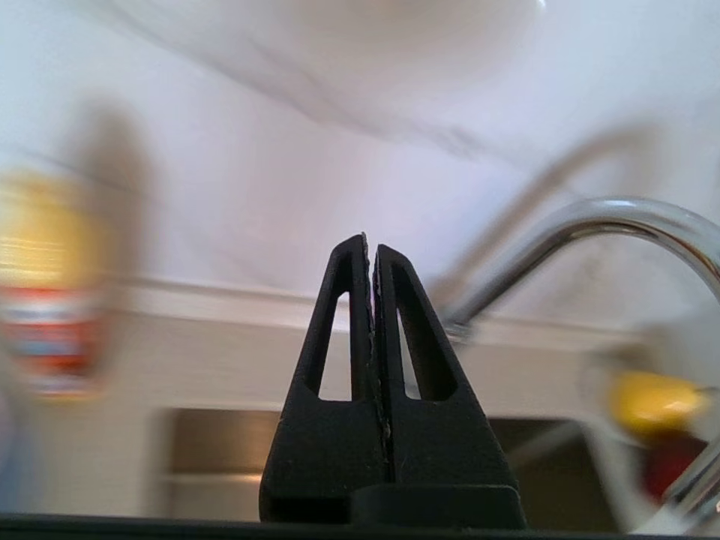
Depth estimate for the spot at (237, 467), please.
0.433 m
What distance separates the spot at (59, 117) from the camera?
0.308 m
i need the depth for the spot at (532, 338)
0.664 m
